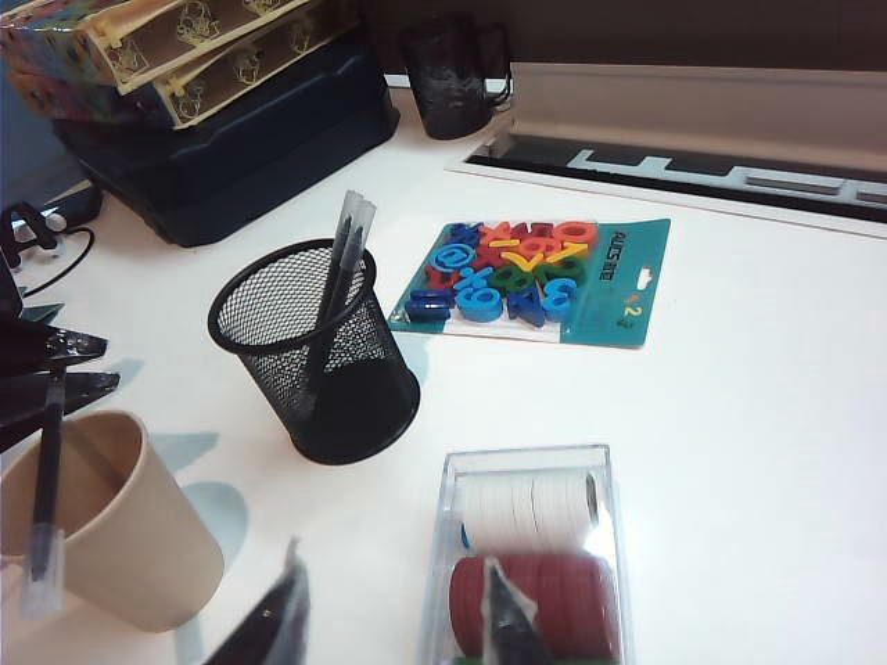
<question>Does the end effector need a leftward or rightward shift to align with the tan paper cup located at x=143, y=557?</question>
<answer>Left, that's it.</answer>
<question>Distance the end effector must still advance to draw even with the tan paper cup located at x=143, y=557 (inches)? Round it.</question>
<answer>Around 5 inches forward.</answer>
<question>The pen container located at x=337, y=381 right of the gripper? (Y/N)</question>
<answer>N</answer>
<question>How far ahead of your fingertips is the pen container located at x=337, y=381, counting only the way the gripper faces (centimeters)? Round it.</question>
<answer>Approximately 20 centimeters.</answer>
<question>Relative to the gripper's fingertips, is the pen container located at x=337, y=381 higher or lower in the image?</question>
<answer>The pen container located at x=337, y=381 is higher in the image.</answer>
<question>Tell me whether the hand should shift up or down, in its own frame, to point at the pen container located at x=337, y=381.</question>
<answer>Shift down.</answer>
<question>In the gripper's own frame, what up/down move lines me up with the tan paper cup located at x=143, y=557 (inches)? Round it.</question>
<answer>You'd move 6 inches down.</answer>
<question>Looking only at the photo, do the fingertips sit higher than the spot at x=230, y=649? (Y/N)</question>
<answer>Y.</answer>
